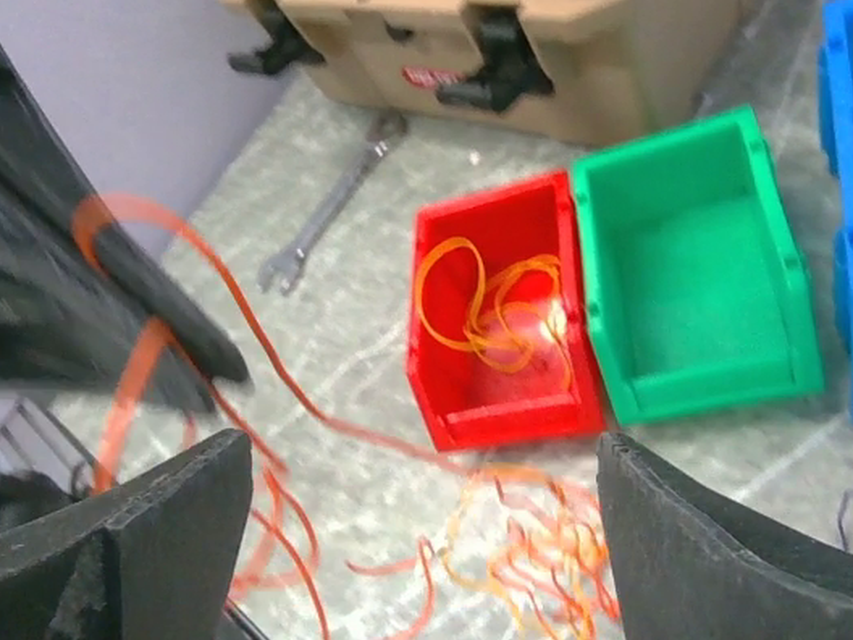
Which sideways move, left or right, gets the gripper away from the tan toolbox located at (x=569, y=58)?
left
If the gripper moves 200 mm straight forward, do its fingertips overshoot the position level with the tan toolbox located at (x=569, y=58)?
no
